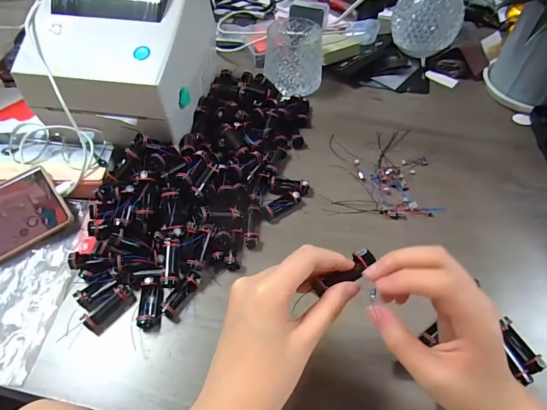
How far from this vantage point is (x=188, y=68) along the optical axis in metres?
0.441

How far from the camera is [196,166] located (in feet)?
1.304

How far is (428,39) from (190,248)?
475mm

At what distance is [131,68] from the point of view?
1.259ft

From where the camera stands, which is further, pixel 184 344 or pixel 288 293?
pixel 184 344

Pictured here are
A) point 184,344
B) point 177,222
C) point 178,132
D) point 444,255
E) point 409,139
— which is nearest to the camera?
point 444,255

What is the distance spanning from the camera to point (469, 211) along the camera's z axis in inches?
17.07

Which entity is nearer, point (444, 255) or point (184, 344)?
point (444, 255)

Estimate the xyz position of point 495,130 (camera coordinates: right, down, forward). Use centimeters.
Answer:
(31.8, -10.7, 53.0)

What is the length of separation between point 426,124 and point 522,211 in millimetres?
179

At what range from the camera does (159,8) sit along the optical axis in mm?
409

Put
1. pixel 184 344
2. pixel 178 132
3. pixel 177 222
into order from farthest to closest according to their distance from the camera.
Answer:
pixel 178 132 > pixel 177 222 > pixel 184 344

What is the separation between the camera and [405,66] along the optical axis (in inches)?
23.54

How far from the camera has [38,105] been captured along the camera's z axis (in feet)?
1.382

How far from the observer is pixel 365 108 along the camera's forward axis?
0.547 metres

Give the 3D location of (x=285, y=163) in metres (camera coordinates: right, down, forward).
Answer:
(0.016, -0.053, 0.480)

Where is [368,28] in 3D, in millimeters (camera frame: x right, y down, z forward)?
(160, -298, 624)

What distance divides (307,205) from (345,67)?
0.259m

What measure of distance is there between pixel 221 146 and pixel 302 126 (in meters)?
0.123

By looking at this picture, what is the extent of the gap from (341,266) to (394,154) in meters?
0.282

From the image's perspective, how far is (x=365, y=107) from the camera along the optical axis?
54.9 centimetres

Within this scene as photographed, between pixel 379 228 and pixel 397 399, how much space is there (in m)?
0.172

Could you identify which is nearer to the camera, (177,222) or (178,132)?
(177,222)
